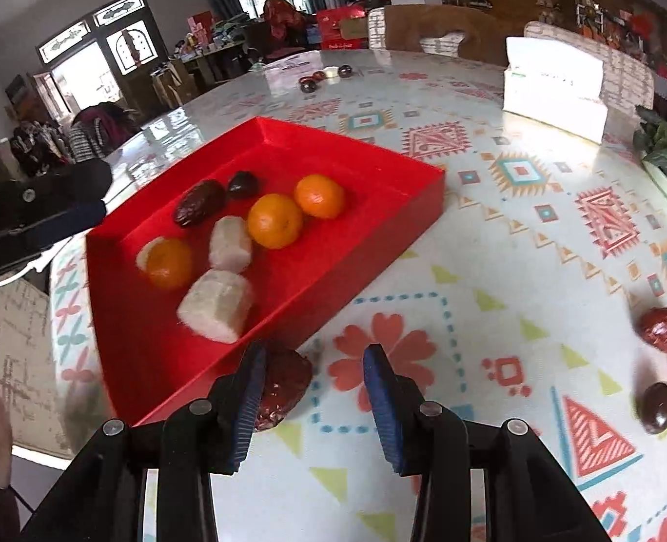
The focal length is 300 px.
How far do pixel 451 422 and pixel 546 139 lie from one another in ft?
1.08

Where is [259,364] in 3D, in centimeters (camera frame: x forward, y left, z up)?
(10.4, 2.7, -3.4)

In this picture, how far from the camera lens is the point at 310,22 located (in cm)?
265.6

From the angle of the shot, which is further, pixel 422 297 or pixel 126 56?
pixel 126 56

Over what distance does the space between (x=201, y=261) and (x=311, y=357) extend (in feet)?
0.39

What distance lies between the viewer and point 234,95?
54.5 cm

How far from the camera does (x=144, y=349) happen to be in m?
0.17

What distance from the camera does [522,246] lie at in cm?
16.9

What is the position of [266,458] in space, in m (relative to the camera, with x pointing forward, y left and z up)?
(0.119, 0.030, -0.089)

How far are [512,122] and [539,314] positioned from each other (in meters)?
0.26

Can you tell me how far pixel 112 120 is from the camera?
0.86 m

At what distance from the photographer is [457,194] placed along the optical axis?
0.686 ft

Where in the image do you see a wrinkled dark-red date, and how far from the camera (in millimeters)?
[285, 387], 123 millimeters

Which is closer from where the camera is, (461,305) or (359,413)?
(359,413)

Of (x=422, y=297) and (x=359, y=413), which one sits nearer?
(x=359, y=413)

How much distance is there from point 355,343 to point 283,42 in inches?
149.30

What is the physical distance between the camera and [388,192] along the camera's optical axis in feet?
0.71

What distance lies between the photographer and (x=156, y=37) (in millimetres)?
3021
